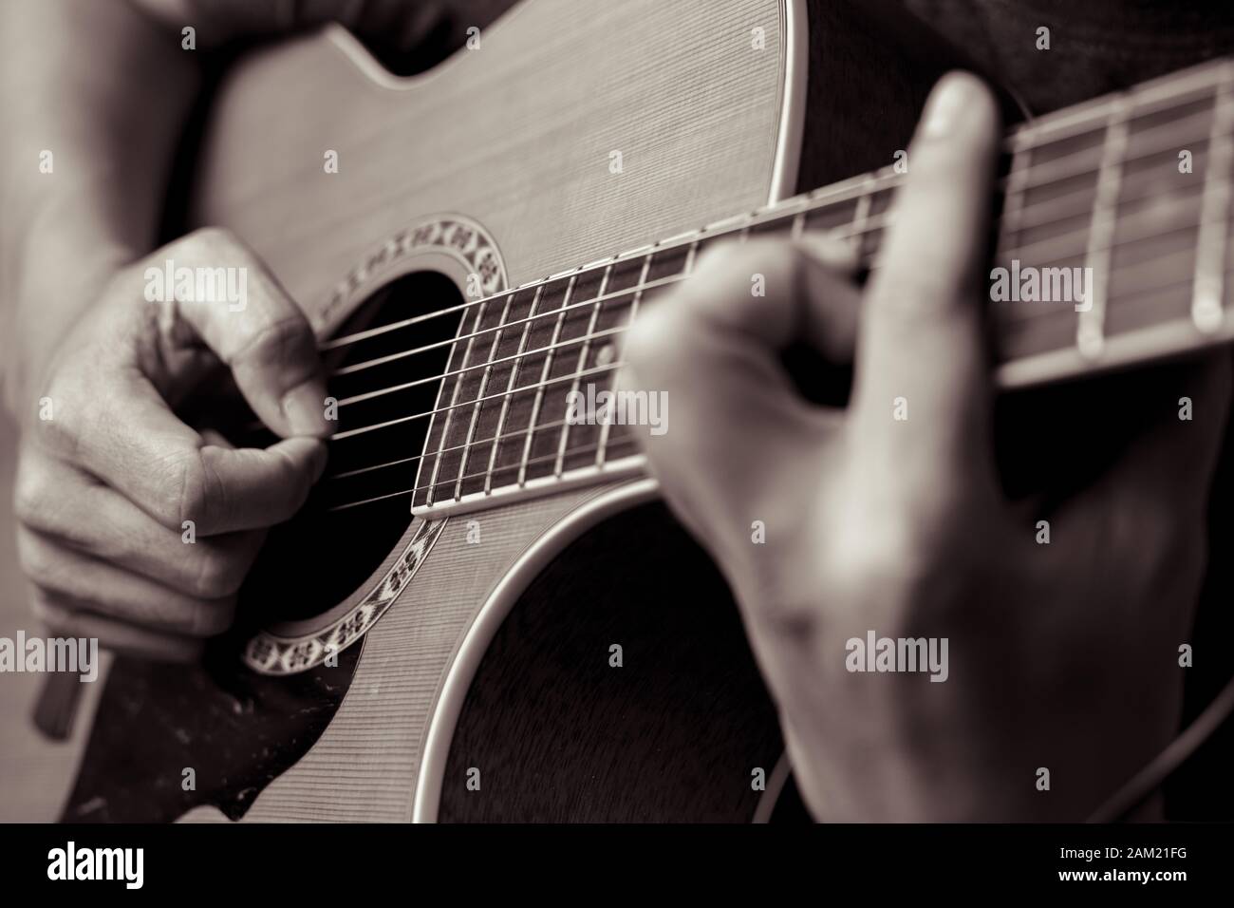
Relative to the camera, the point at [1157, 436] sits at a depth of 0.31 m.
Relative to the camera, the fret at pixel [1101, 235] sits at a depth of 0.29 m.
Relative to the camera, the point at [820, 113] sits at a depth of 0.37 m.
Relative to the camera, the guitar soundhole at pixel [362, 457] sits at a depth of 0.45 m.
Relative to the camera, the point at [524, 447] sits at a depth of 0.38 m.
